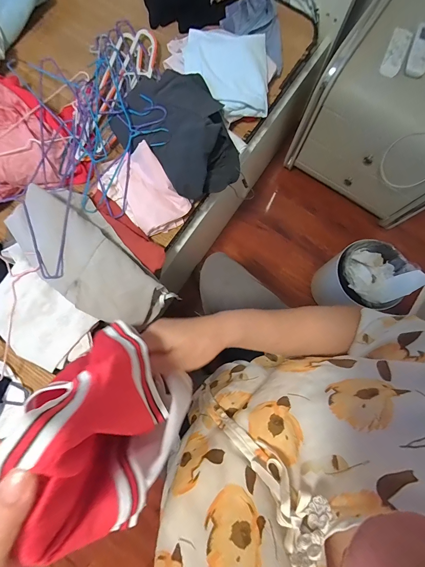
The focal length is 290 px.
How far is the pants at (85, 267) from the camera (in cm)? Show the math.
Edge pixels: (27, 189), (150, 323)
True size ≈ 38.7 cm
Size in pixels = √((150 − 27)² + (323 − 189)²) = 182 px
Distance from the camera = focal length × true size / size in pixels = 290 × 38.7 / 182 = 61.7 cm
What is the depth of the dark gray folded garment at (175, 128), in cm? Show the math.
Edge pixels: (139, 80), (217, 193)
True size ≈ 32.1 cm
Size in pixels = √((217 − 139)² + (193 − 80)²) = 137 px
Distance from the camera = focal length × true size / size in pixels = 290 × 32.1 / 137 = 67.9 cm
